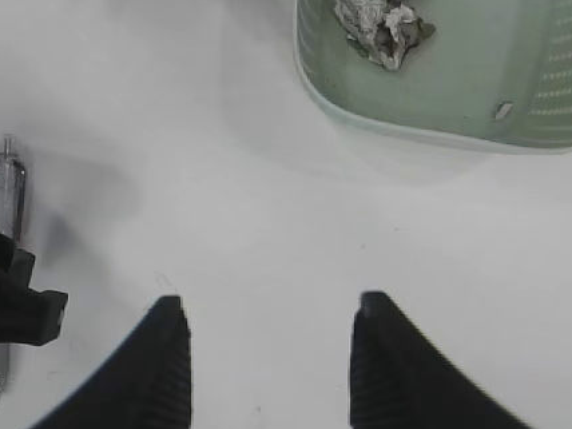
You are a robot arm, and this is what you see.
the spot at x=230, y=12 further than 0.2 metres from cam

Yes

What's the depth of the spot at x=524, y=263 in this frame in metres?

0.372

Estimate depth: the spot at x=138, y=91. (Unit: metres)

0.376

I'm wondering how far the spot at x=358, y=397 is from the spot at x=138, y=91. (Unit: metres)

0.298

